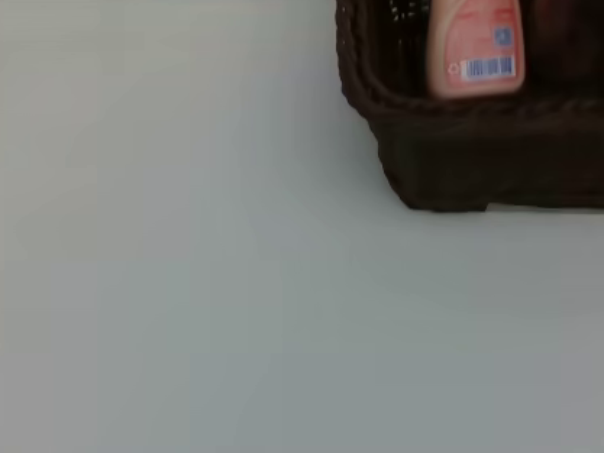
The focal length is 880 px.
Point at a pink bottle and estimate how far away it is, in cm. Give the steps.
Location: (477, 36)
Opposite edges: (428, 40), (522, 40)
Size in the image = 522 − 428 = 94 px
Physical size ≈ 5.1 cm
Distance = focal length × physical size / size in the image = 880 × 5.1 / 94 = 47.7 cm
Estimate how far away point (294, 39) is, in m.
0.565
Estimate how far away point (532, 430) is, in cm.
42.5
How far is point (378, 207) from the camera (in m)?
0.498
